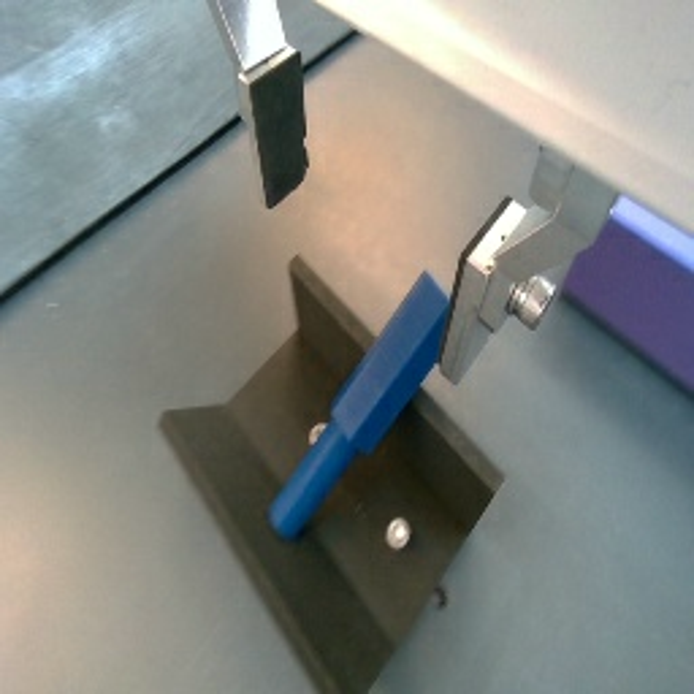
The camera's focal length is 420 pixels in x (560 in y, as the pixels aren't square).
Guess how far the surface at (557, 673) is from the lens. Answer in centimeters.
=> 17.4 centimeters
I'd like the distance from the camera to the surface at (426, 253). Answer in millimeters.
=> 268 millimeters
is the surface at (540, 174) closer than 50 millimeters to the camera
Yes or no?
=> no
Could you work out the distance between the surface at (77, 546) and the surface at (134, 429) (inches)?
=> 1.9 inches
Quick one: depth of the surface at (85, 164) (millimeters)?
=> 277 millimeters
